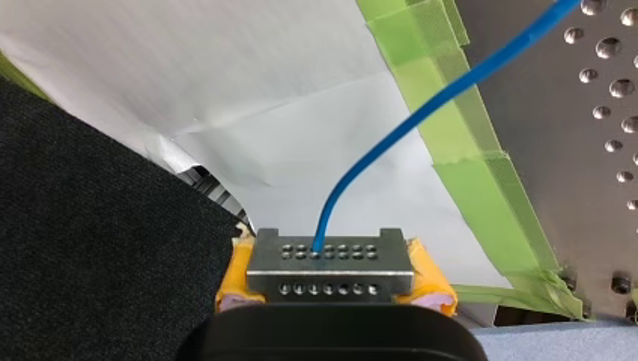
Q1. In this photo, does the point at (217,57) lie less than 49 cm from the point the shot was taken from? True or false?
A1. true

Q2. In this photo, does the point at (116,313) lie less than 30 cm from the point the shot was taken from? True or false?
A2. false

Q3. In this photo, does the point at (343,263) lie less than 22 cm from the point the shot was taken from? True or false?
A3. true

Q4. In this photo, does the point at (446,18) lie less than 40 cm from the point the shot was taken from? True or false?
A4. true

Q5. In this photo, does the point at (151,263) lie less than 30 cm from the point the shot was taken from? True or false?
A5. false

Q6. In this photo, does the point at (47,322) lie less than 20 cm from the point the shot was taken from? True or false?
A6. false

